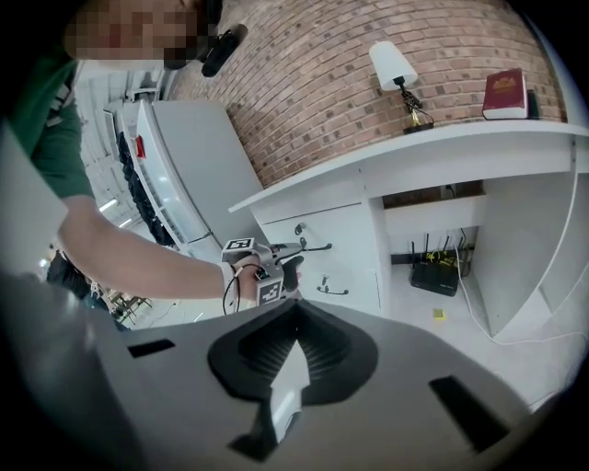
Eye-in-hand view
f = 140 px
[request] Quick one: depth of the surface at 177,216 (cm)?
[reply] ~69.5 cm.
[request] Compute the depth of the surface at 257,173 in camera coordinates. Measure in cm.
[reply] ~100.9 cm.
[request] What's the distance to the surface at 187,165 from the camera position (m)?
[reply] ~0.556 m.
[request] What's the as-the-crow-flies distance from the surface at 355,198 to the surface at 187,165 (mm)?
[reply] ~782 mm.
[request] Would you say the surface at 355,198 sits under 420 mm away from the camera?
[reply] Yes.
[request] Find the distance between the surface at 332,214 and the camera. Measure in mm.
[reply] ~291 mm.
